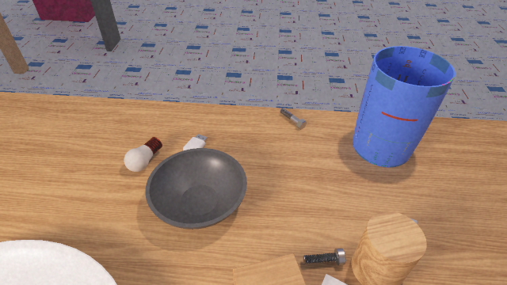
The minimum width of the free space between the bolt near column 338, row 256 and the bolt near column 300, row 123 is 17.5cm.
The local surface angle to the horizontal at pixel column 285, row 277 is 0°.
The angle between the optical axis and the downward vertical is 46°.
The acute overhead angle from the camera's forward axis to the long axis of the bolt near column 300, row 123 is 41°.
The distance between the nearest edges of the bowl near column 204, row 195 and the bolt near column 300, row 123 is 11.6cm.
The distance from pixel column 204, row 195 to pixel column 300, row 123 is 16.0cm.
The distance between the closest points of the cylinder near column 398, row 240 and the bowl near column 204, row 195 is 11.4cm.
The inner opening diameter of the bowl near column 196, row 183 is 9.4cm.
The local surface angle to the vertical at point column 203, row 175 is 56°.
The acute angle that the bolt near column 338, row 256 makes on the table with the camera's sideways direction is 6°.
